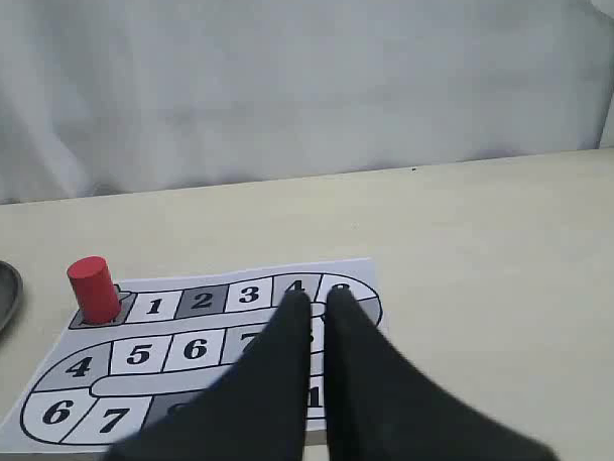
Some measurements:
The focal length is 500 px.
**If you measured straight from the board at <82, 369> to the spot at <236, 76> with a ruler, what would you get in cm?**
roughly 40.0 centimetres

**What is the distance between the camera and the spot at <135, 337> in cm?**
That's 45.3 centimetres.

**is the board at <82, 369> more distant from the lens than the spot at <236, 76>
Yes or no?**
No

